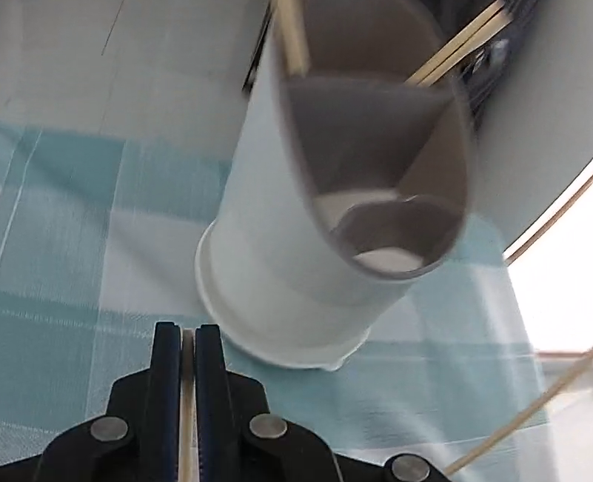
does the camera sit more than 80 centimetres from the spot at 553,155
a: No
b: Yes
a
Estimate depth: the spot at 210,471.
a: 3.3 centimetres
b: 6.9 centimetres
b
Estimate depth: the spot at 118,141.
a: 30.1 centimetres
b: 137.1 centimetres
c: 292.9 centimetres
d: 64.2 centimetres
a
